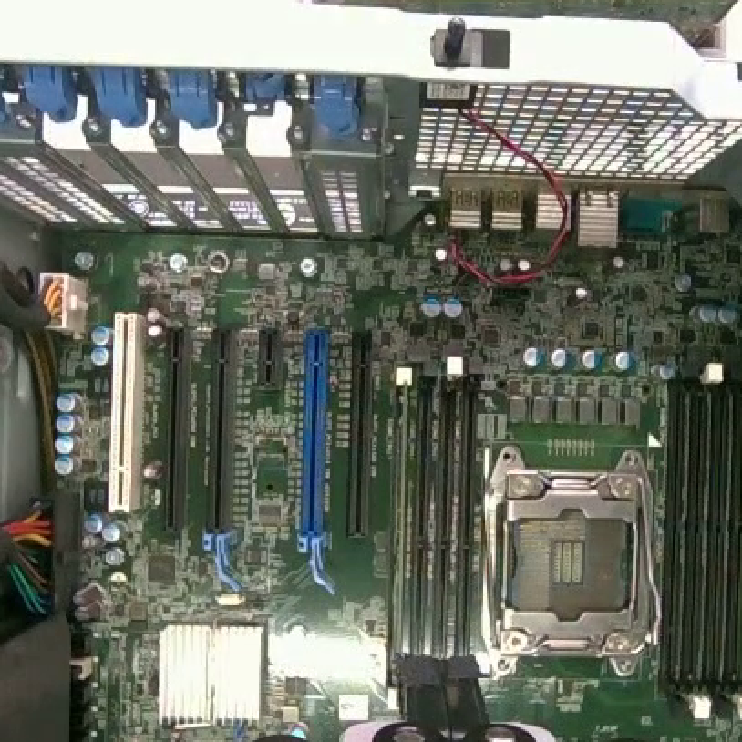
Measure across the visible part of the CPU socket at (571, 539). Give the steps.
True size: about 8.3 cm
Edges: (571, 471), (571, 655)
Size in the image = 655 - 471 = 184 px
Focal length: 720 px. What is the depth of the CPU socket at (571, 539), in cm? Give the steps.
Distance = focal length * true size / size in the image = 720 * 8.3 / 184 = 32.5 cm
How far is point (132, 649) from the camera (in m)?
0.32
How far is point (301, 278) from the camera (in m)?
0.32
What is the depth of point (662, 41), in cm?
17.6
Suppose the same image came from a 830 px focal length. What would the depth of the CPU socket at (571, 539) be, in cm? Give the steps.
Distance = focal length * true size / size in the image = 830 * 8.3 / 184 = 37.4 cm
